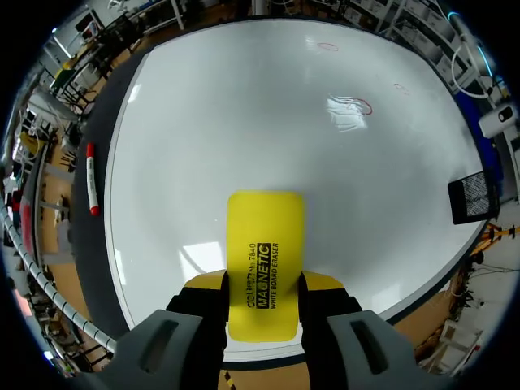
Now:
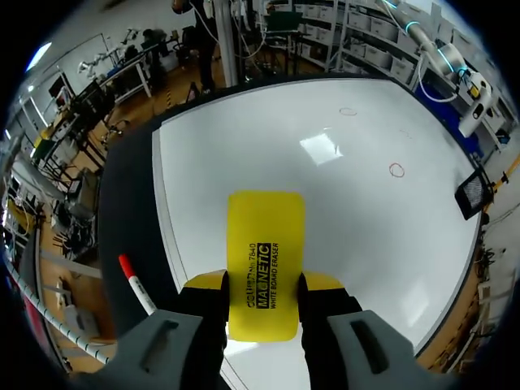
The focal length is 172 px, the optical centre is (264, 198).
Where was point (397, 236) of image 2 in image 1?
[317, 168]
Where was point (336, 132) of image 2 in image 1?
[296, 55]
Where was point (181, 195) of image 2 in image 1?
[138, 97]
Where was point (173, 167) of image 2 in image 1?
[143, 79]
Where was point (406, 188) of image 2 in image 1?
[365, 127]
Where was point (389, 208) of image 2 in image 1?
[320, 132]
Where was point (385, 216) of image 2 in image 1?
[308, 138]
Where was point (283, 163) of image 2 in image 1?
[218, 73]
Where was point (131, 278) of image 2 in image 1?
[89, 158]
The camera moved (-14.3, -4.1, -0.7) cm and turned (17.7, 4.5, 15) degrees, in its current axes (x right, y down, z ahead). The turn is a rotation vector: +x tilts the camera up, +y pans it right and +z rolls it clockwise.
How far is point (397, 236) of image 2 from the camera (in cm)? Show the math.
Same point in image 1: (317, 168)
Lens distortion: too large to triangulate
Depth by eye ≈ 17.4 cm
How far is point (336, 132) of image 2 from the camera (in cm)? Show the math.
Same point in image 1: (296, 55)
Lens distortion: too large to triangulate
Depth by eye ≈ 26.2 cm
